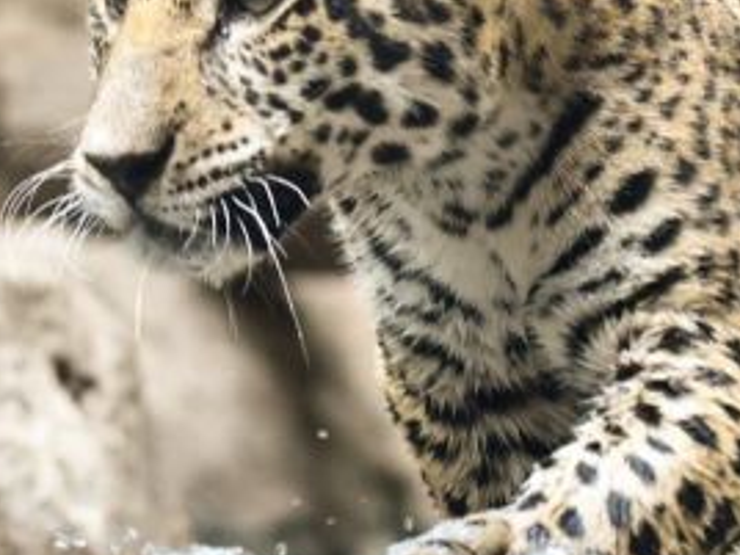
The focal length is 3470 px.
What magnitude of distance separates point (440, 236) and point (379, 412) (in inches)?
258

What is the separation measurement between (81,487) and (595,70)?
376 centimetres

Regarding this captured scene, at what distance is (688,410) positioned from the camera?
905 centimetres

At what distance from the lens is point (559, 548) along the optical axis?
8.65m

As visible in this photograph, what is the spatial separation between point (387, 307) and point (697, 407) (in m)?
1.40

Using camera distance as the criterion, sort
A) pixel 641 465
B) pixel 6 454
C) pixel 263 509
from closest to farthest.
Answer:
pixel 641 465 < pixel 6 454 < pixel 263 509

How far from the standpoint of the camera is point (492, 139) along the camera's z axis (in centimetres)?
936

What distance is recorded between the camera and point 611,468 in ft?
29.1

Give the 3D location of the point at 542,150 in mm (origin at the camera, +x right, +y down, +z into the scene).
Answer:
(469, -345, 9435)

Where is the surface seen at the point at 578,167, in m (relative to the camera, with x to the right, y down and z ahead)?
(0.56, -0.30, 9.40)

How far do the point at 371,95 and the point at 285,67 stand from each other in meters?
0.26

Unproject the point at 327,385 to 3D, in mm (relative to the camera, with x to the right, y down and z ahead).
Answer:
(-200, 504, 16278)

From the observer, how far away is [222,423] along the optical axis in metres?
15.7

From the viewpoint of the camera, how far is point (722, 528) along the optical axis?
9.04 meters

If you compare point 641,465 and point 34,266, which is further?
point 34,266

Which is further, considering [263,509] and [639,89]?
[263,509]

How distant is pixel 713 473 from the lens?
9.00m

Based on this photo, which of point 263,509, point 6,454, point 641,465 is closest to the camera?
point 641,465

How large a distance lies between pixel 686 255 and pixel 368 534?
6.57 metres

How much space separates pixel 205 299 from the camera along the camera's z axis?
16.4 m

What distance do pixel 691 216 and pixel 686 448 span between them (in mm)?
711

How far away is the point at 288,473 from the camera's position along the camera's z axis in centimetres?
1579

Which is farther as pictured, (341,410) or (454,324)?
(341,410)
